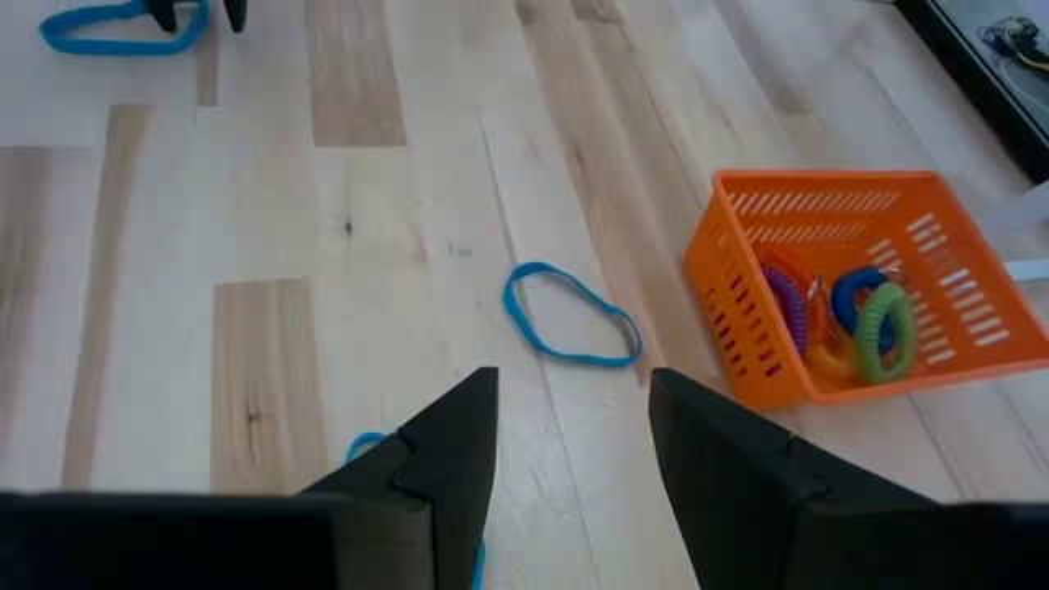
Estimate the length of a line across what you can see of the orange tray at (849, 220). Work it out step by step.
Physical span ≈ 15.4 cm
Edges: (698, 295), (1002, 265)
Apparent span = sqrt((1002 - 698)^2 + (295 - 265)^2) = 305 px
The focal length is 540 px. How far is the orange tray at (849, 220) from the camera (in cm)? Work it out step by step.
Distance = focal length * physical span / apparent span = 540 * 15.4 / 305 = 27.3 cm
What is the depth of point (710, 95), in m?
0.368
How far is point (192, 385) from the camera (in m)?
0.200
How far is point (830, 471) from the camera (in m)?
0.063
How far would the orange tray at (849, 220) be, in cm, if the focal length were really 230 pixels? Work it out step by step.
Distance = focal length * physical span / apparent span = 230 * 15.4 / 305 = 11.6 cm
